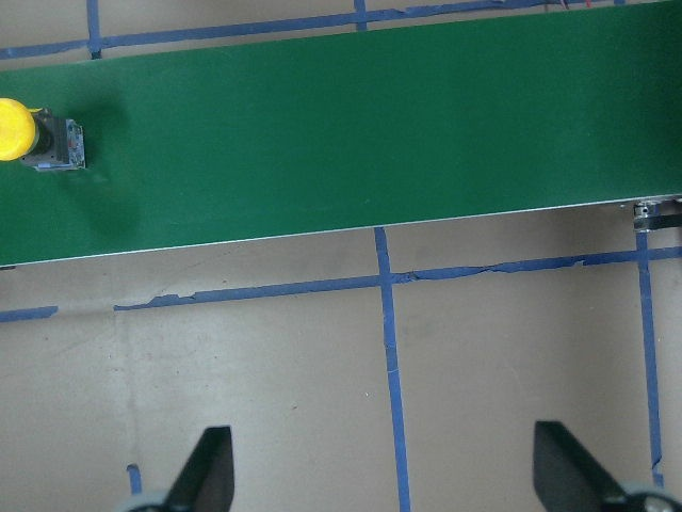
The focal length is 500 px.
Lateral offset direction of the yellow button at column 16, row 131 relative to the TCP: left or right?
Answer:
Left.
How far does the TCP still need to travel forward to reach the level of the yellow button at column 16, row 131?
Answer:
Approx. 16.1 cm.
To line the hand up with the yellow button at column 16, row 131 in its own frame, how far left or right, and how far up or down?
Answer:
Left: 21.7 cm; up: 11.8 cm.
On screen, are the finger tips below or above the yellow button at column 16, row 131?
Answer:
Below.
